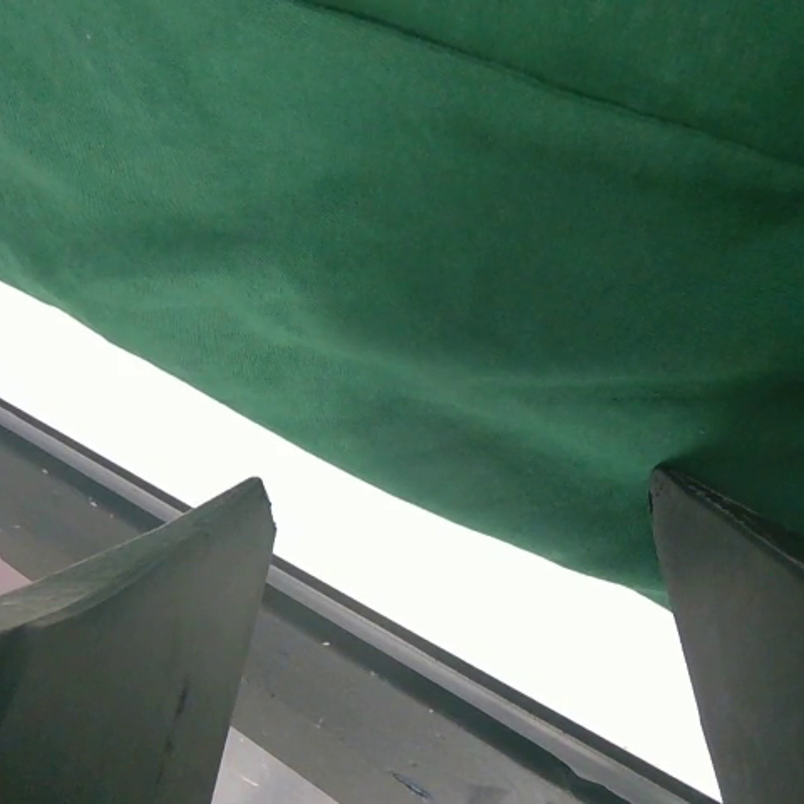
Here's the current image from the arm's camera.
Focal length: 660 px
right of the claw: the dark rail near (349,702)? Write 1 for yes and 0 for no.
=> 0
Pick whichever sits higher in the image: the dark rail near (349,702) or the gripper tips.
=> the gripper tips
